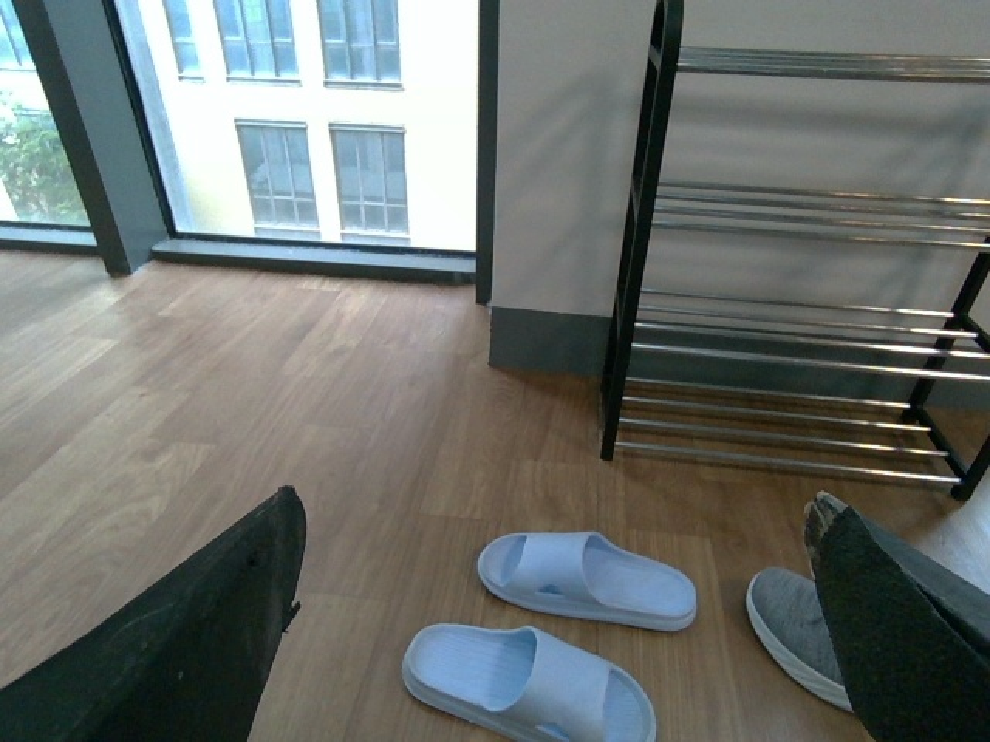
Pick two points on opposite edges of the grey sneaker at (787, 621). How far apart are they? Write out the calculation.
Physical span ≈ 12.4 cm
Opposite edges: (771, 567), (808, 690)
Span in pixels = sqrt((808 - 771)^2 + (690 - 567)^2) = 128 px
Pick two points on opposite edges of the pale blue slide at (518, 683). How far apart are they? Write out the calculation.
Physical span ≈ 21.2 cm
Opposite edges: (404, 681), (639, 686)
Span in pixels = sqrt((639 - 404)^2 + (686 - 681)^2) = 235 px
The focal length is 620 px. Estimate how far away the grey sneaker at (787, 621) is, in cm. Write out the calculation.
Distance = focal length * physical span / span in pixels = 620 * 12.4 / 128 = 60.1 cm
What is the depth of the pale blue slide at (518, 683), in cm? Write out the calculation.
Distance = focal length * physical span / span in pixels = 620 * 21.2 / 235 = 55.9 cm
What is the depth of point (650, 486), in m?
0.80
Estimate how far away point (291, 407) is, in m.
0.95
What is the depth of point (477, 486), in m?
0.80
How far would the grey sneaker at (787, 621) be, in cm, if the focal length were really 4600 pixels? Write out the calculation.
Distance = focal length * physical span / span in pixels = 4600 * 12.4 / 128 = 445.6 cm
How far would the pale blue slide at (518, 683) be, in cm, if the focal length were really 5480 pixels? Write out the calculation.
Distance = focal length * physical span / span in pixels = 5480 * 21.2 / 235 = 494.4 cm
